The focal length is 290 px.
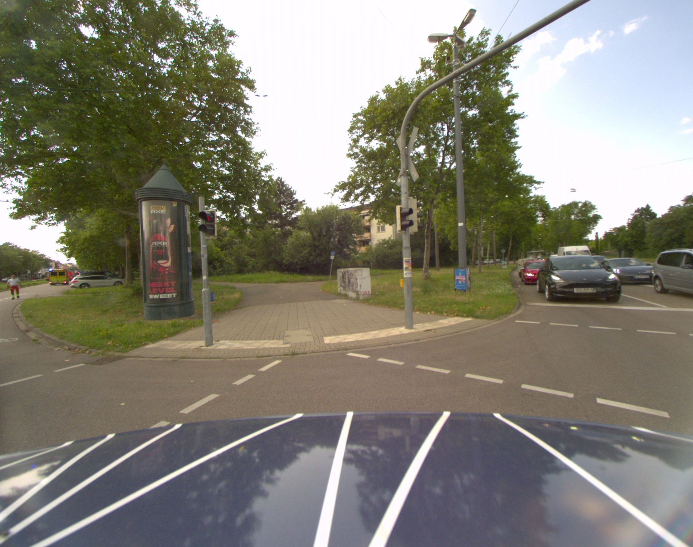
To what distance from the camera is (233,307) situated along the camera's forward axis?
43.9ft

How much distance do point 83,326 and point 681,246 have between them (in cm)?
7550

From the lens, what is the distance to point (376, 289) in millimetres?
16125

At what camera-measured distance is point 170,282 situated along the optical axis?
9640 mm

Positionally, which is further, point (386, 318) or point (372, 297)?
point (372, 297)

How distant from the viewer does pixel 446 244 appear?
5267 centimetres

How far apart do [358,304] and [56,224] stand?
20.3m

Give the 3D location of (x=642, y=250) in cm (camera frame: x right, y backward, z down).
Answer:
(7064, -6703, -542)

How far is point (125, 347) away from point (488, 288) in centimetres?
1458

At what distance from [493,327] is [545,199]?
3932 centimetres

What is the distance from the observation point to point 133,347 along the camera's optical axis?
6.68m

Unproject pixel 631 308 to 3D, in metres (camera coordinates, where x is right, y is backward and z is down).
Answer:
(8.71, -8.61, 1.07)

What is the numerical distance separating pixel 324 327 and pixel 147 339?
14.5 feet

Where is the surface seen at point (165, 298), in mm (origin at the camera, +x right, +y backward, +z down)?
(-5961, -9549, 812)

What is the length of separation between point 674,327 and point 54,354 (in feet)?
46.2

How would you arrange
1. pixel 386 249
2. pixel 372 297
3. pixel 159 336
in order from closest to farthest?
pixel 159 336 < pixel 372 297 < pixel 386 249

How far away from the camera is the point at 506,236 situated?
57.0 metres

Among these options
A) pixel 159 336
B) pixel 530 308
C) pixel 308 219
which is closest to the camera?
pixel 159 336

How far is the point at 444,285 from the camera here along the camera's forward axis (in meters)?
16.9

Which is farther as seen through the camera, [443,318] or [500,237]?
[500,237]

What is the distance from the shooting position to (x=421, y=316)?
8.90m

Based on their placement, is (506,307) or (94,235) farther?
(94,235)

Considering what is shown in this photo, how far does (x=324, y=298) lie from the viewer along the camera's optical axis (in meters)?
14.9
